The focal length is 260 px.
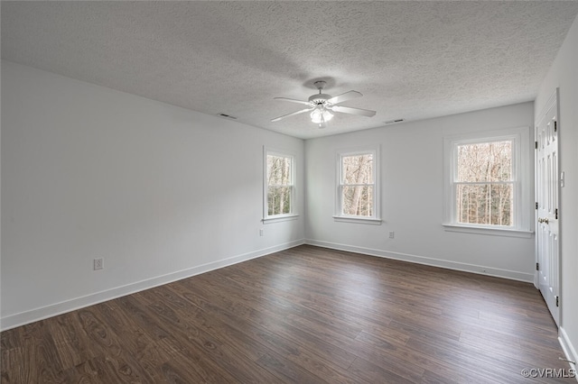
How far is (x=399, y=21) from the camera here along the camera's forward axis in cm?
189

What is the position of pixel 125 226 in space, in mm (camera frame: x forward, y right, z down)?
(3244, -2037, 432)

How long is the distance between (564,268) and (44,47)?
4717mm

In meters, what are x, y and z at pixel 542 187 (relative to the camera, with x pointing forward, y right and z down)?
(3.01, 2.92, -0.06)

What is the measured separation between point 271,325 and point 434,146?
378cm

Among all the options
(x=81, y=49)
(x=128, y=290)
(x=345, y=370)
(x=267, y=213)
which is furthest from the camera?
(x=267, y=213)

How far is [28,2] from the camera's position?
1.71 metres

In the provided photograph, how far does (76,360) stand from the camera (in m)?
1.99

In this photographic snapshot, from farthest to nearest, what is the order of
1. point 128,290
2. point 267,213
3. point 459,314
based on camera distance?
point 267,213 > point 128,290 > point 459,314

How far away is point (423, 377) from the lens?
1.78 metres

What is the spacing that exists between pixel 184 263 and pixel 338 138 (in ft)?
12.3

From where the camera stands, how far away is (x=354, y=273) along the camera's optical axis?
3.95 meters

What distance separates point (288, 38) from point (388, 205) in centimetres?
364

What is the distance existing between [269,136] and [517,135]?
3.91 m

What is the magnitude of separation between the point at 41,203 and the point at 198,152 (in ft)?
6.27

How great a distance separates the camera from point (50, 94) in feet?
8.84

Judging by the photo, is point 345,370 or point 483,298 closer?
point 345,370

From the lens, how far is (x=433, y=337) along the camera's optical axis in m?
2.25

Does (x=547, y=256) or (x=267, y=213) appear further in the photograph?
(x=267, y=213)

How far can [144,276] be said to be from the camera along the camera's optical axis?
11.2 feet

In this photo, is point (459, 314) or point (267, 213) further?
point (267, 213)

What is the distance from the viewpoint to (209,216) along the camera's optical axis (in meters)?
4.17

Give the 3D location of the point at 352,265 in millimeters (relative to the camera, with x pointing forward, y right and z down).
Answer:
(4367, 1065, 1231)
